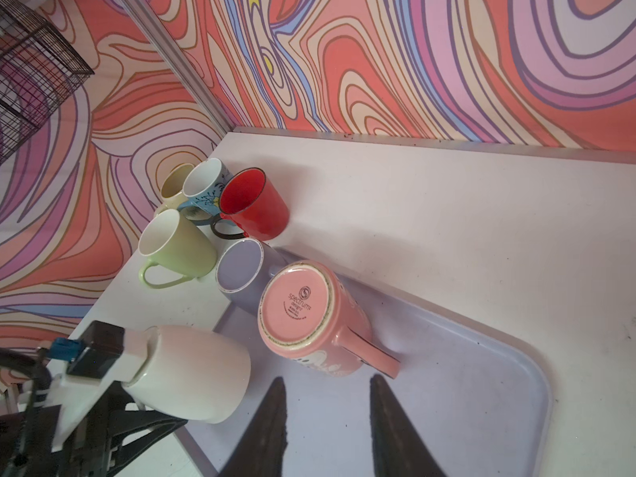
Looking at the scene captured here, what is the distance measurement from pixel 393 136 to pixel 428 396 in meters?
0.40

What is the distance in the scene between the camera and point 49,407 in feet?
0.71

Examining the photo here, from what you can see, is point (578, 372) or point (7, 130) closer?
point (578, 372)

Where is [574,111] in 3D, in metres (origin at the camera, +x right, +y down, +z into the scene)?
(0.315, -0.145, 0.320)

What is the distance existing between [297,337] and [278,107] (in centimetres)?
53.8

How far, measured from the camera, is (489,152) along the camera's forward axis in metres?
0.38

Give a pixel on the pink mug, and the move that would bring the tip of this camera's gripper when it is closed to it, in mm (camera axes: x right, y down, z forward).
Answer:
(307, 314), offset (-10, 13, 142)

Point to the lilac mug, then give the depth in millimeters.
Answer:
(241, 268), 338 millimeters

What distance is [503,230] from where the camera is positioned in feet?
1.03

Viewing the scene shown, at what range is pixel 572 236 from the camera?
28.4 cm

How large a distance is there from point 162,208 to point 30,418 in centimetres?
36.9

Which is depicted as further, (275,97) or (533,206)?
(275,97)

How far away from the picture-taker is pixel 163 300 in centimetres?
50.3

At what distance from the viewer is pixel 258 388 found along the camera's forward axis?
340 millimetres

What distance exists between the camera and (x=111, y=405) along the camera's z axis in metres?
0.26

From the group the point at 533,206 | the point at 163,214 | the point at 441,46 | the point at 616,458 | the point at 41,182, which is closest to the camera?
the point at 616,458

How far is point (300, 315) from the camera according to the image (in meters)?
0.24

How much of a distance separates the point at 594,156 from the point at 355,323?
0.36 m

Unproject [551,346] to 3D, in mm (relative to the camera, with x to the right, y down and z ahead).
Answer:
(220, 95, 245)
